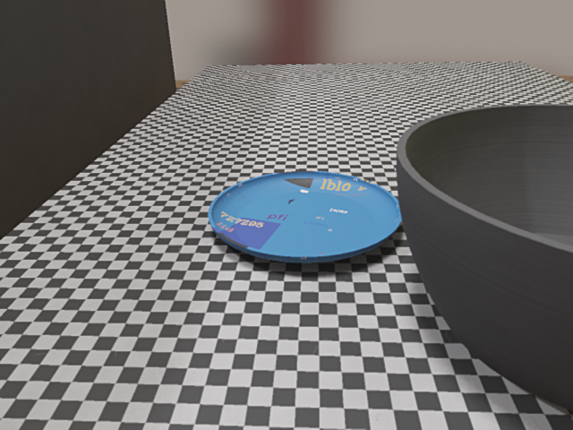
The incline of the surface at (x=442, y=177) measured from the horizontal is 73 deg.
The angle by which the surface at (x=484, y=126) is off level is 84 deg.
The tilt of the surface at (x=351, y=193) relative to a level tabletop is 21 deg.
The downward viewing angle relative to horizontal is 27 deg.
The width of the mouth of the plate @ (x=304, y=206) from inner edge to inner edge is 15cm.
